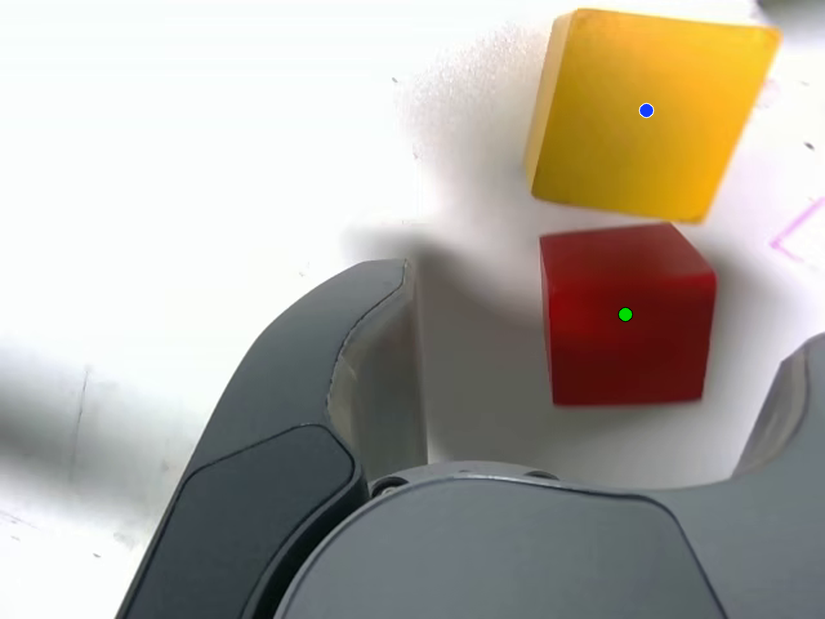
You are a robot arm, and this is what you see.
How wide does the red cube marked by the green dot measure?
0.040 m

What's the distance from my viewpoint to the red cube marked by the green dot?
0.125 m

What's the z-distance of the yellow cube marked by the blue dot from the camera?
0.105 m

